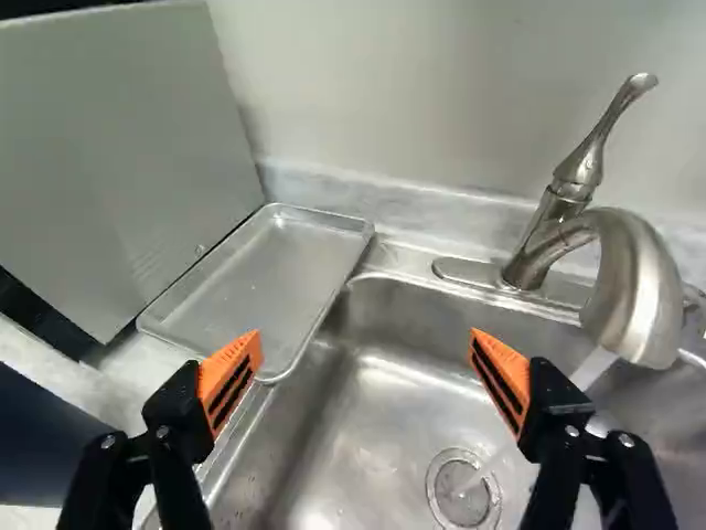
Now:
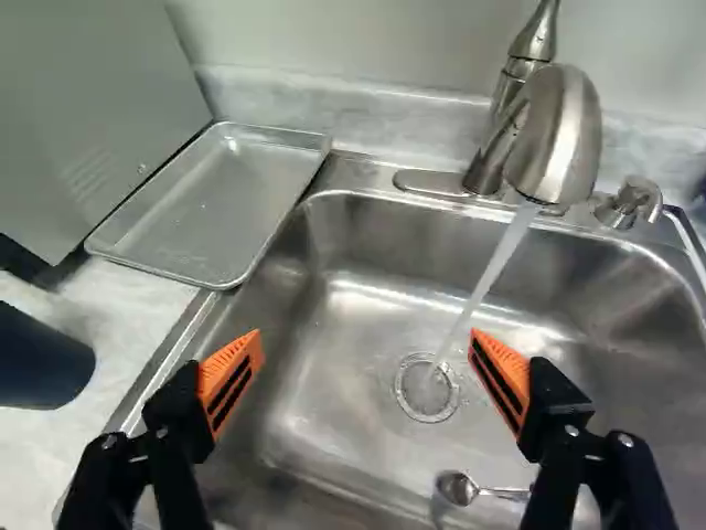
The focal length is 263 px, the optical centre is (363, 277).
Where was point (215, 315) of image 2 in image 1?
[254, 409]
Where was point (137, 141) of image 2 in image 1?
[200, 224]
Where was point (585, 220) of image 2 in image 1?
hidden
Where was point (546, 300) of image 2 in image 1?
[593, 399]
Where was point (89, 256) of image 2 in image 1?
[139, 333]
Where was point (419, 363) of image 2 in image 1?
[454, 463]
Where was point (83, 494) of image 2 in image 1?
on the gripper
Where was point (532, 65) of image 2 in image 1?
[578, 187]
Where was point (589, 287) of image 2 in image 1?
[641, 391]
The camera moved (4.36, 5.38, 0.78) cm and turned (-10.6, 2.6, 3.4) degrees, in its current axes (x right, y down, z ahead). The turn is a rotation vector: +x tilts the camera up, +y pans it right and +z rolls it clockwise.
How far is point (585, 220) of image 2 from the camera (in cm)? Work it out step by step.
Same point in image 1: hidden, so can't triangulate
Depth by eye: about 38.0 cm
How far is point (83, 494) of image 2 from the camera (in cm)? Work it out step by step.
Same point in image 1: it moves with the camera, so can't triangulate
Depth by eye: about 8.2 cm
